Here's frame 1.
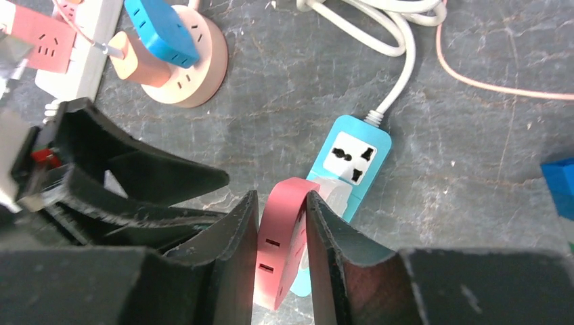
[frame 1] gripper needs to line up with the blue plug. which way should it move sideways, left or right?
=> Left
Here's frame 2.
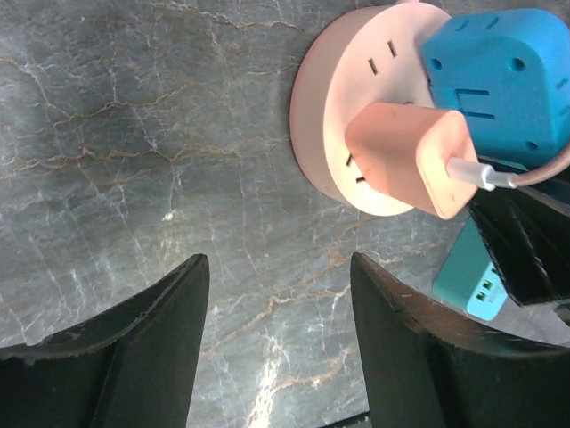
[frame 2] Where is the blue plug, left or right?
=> Right
